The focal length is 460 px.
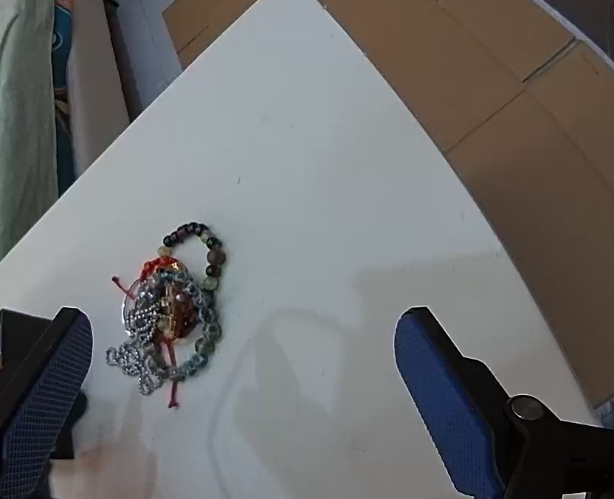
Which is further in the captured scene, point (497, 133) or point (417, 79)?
point (417, 79)

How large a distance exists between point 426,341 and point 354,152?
13.8 centimetres

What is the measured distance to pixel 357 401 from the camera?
0.624 feet

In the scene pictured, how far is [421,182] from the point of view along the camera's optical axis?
19.7cm

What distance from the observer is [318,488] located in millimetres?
188

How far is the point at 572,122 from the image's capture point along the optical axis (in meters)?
0.54

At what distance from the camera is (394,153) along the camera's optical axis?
8.16 inches

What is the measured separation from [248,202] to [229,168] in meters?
0.03

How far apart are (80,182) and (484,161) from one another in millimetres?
514

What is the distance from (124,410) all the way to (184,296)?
0.307 feet

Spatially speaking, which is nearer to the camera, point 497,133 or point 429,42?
point 497,133

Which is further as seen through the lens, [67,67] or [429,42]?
[67,67]

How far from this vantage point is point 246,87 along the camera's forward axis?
0.27m

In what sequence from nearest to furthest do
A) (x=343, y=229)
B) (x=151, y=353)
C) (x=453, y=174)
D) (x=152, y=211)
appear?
(x=453, y=174)
(x=343, y=229)
(x=151, y=353)
(x=152, y=211)

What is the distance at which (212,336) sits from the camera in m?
0.24

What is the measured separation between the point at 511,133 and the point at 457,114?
9.0cm

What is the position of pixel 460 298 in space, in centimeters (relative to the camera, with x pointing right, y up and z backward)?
(6.2, -2.1, -17.6)

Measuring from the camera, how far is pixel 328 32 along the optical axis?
0.800 feet

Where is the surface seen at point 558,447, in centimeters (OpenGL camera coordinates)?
(4.7, -3.7, -6.8)

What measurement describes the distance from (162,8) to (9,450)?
1.39m

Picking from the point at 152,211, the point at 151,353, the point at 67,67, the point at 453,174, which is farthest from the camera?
the point at 67,67

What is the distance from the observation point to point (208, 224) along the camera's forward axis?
0.26m

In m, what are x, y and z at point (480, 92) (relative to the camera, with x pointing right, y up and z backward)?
(0.268, 0.225, -0.623)
